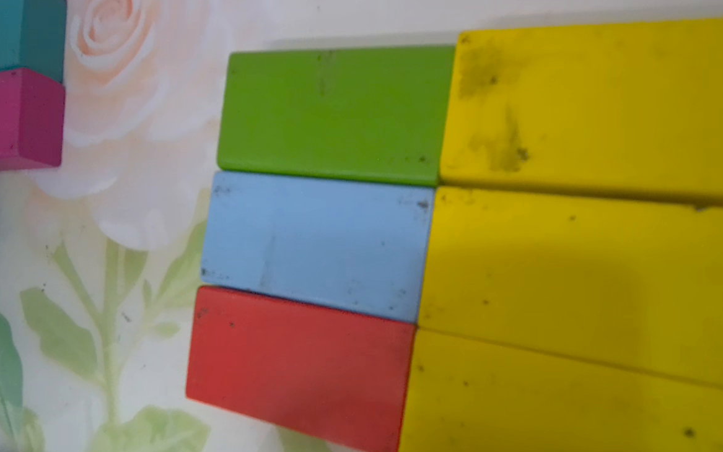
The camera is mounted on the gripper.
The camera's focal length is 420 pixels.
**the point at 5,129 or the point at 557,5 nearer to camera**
the point at 557,5

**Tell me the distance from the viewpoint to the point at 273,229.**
roughly 10.9 cm

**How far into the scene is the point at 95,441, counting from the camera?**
roughly 14.0 cm

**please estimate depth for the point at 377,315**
roughly 9.7 cm

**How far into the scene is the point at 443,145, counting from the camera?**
roughly 9.7 cm

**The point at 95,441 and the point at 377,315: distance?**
roughly 12.0 cm

